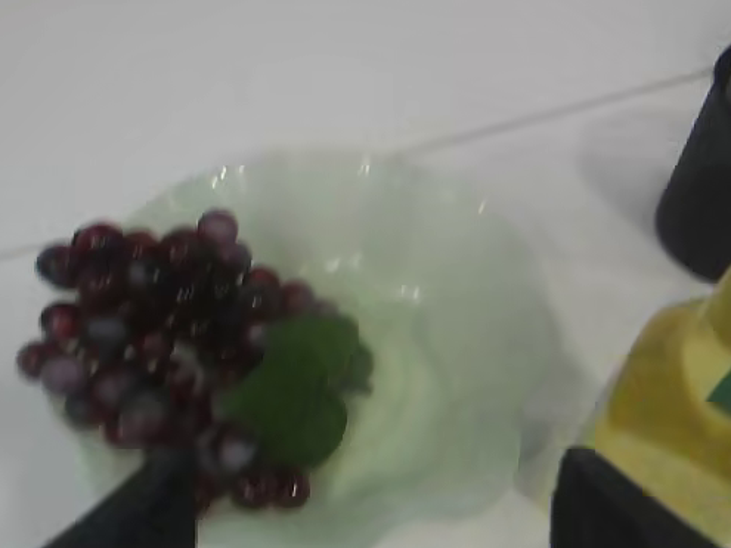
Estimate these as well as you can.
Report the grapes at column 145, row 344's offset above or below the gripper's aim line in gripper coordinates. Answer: It's 0.049 meters down in the gripper's frame.
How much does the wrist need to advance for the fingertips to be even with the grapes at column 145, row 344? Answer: Around 0.173 meters forward.
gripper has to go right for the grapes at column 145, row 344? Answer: No
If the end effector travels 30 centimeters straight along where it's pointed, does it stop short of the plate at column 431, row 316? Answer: No
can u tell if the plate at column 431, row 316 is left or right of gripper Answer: Right!
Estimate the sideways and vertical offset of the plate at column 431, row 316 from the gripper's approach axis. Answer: The gripper should go 0.033 meters right and 0.063 meters down.
